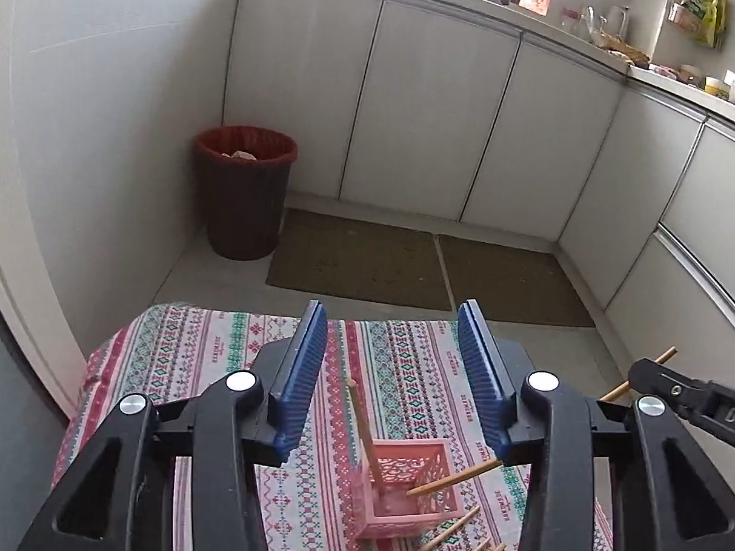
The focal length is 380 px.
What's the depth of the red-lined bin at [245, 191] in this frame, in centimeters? roughly 82.8 cm
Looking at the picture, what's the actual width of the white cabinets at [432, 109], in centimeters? roughly 38.6 cm
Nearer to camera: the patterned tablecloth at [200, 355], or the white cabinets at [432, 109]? the patterned tablecloth
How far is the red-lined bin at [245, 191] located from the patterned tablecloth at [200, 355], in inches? roughly 20.2 in
